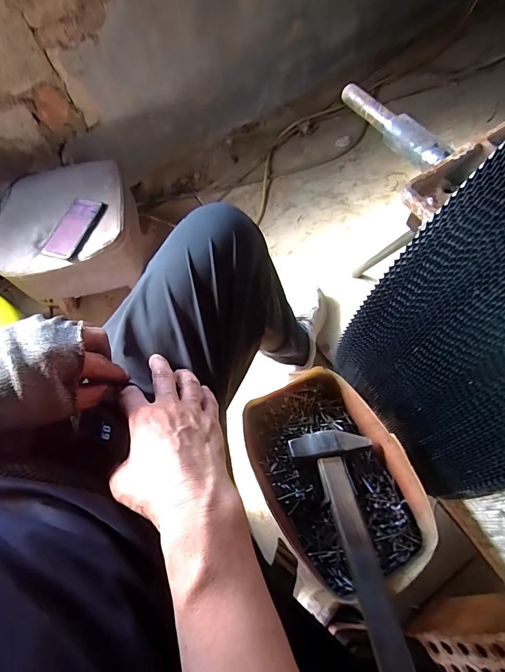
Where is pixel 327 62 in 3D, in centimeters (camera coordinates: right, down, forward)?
(25.9, -95.3, 126.9)

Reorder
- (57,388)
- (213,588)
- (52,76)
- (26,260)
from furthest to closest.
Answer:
(52,76), (26,260), (57,388), (213,588)

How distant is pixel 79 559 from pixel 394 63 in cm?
160.2

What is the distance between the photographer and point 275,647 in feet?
0.715

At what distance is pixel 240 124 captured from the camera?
49.06 inches

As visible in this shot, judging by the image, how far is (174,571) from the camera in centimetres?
23.7

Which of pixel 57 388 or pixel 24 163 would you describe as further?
pixel 24 163

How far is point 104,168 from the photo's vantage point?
887 mm

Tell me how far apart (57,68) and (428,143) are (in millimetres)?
858

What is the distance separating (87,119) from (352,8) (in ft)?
3.076

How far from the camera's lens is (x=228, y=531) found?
250mm

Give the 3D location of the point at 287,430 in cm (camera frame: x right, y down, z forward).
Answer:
(3.8, 10.2, 39.4)

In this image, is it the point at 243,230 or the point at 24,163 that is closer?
the point at 243,230

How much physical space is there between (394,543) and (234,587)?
0.653 ft

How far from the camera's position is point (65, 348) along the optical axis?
0.986ft

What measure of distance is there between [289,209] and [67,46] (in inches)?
25.59

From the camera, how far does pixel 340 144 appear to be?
3.721ft

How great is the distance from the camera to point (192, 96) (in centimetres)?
101.2

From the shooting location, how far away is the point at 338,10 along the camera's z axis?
3.817ft

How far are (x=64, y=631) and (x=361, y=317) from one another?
0.320 meters

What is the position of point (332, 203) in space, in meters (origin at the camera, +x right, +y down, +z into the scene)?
(0.233, -0.383, 1.058)

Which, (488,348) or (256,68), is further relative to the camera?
(256,68)

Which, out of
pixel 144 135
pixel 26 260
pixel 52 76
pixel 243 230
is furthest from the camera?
pixel 144 135
